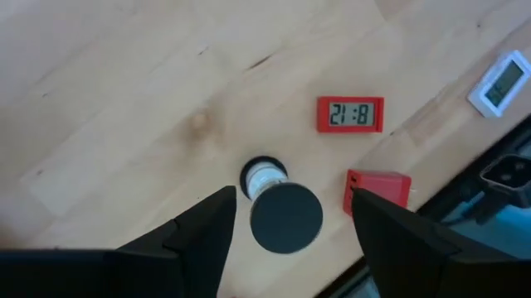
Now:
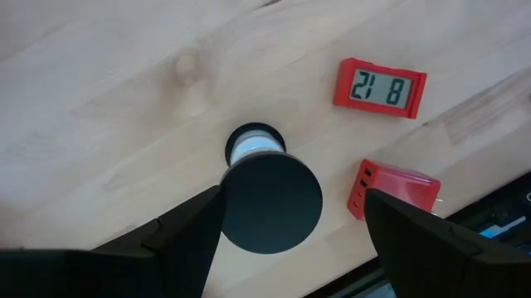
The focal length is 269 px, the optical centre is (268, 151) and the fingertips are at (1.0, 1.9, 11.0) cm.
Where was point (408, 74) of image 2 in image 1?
[370, 99]
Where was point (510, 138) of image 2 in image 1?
[459, 132]
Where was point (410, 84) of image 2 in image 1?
[373, 106]
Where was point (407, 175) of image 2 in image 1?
[384, 176]
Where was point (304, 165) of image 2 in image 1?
[305, 188]
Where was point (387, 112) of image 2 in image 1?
[359, 131]
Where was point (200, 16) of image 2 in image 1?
[205, 83]
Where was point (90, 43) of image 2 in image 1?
[125, 117]
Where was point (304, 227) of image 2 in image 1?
[310, 233]
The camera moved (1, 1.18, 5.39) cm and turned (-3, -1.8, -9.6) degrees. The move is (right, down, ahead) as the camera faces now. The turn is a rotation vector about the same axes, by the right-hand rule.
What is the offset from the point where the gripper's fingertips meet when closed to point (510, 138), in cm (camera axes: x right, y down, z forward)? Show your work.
Match in image 1: (459, 132)
Lens distortion: small
With the camera's turn undone = (459, 132) rotated by (3, 1.8, 9.6) degrees = (474, 151)
Shift in x = 474 - 510 = -36 px
Pixels from centre = 474 - 268 = 206 px
Depth = (focal length · move right - pixels from centre · move ahead) / shift = (269 · 1 - 206 · 5.39) / (-36) = (269 - 1110.34) / (-36) = -841.34 / (-36) = 23.4 cm
Right of the camera ≈ 21.4 cm
Down from the camera ≈ -1.1 cm
From the fingertips = (right, down, depth) - fingertips = (21.4, -1.1, 23.4) - (1.0, 1.9, 11.0) = (20.4, -3.0, 12.4) cm
Between the fingers? no
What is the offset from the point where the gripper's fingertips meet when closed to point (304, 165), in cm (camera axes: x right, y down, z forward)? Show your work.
Match in image 1: (305, 188)
Lens distortion: small
With the camera's turn undone = (305, 188) rotated by (3, 1.8, 9.6) degrees = (308, 180)
Shift in y = 180 - 165 = 15 px
Pixels from centre = 180 - 151 = 29 px
Depth = (focal length · move down - pixels from centre · move ahead) / shift = (269 · 1.18 - 29 · 5.39) / 15 = (317.42 - 156.31) / 15 = 161.11 / 15 = 10.7 cm
Right of the camera = (x - centre x) · depth / focal length = (304 - 268) · 10.7 / 269 = 1.4 cm
Down from the camera = (y - centre y) · depth / focal length = (165 - 151) · 10.7 / 269 = 0.6 cm
From the fingertips = (right, down, depth) - fingertips = (1.4, 0.6, 10.7) - (1.0, 1.9, 11.0) = (0.4, -1.3, -0.3) cm
Between the fingers? maybe
